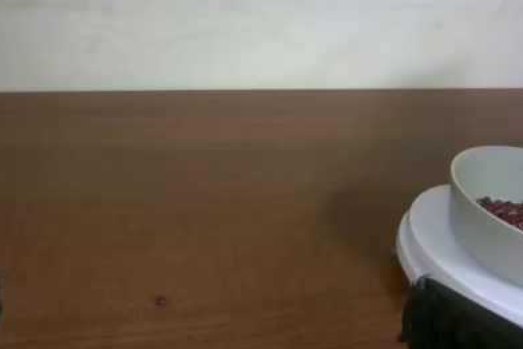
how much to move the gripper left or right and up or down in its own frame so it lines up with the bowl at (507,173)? Right by 23 centimeters / down by 10 centimeters
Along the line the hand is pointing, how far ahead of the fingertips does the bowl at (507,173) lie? 22 centimeters
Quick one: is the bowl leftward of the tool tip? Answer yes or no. No
